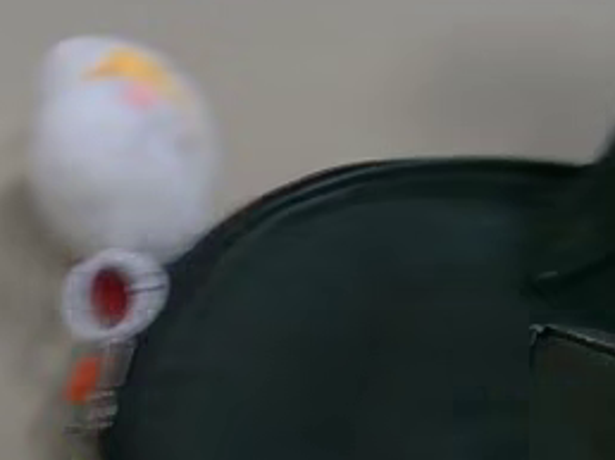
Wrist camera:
Input: Estimate how far from the lens point (299, 356) is. In centimeters, please. Digits only.
Output: 20.9
Input: Estimate how far from the lens point (439, 234) is. In centimeters, please. Digits only.
Output: 23.9
Input: Estimate how far from the lens point (132, 303) is. In centimeters, please. Digits only.
Output: 20.5
Input: Estimate how far from the lens point (558, 177) is. In centimeters, please. Digits only.
Output: 25.7
Input: Estimate how far from the lens point (210, 165) is. In centimeters, please. Digits only.
Output: 23.3
Input: Estimate how far from the lens point (492, 170) is. In centimeters, please. Digits only.
Output: 25.8
Input: does point (444, 218) exceed 60 centimeters in distance from the camera
Output: Nope.
